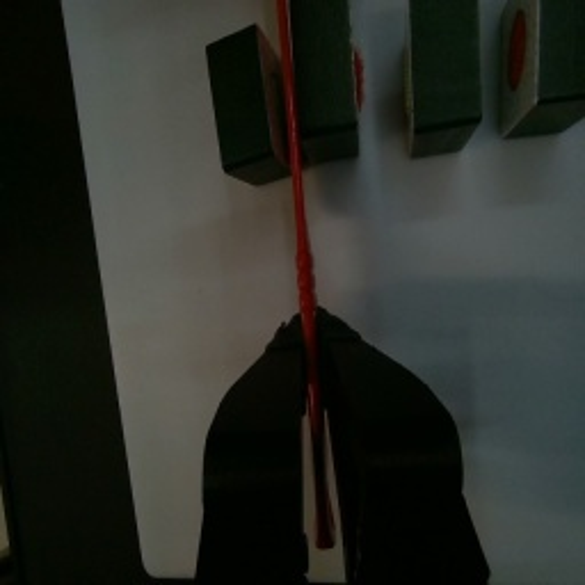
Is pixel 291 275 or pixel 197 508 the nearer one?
pixel 291 275

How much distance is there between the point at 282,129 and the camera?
12.2 centimetres

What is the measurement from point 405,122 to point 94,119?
0.469 feet

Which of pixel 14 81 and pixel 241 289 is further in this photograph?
pixel 14 81

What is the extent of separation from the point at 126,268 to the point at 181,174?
0.045 m

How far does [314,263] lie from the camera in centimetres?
14.7

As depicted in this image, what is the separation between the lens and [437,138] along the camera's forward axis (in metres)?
0.110

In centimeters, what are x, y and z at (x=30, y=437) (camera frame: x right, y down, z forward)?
(-14.9, 6.1, 20.0)

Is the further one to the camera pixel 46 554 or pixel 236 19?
pixel 46 554

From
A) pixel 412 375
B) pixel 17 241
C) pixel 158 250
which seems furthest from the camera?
pixel 17 241

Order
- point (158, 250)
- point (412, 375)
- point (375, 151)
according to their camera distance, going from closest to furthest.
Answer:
point (412, 375) < point (375, 151) < point (158, 250)

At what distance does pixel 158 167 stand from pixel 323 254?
0.269ft

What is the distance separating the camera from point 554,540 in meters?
0.133

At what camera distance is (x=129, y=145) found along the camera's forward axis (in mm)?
166

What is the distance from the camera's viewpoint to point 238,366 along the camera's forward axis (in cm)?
16.1

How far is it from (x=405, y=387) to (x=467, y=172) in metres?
0.076

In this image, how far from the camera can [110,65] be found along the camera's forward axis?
165mm

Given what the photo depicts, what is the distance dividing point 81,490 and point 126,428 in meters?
0.044

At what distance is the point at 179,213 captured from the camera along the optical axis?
162 mm

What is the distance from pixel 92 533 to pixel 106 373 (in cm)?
7.0

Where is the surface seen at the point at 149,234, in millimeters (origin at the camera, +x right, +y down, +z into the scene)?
(-68, -21, 167)

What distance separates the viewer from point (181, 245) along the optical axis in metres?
0.163

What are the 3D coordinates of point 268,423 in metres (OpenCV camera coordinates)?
(-0.006, 0.021, 0.076)
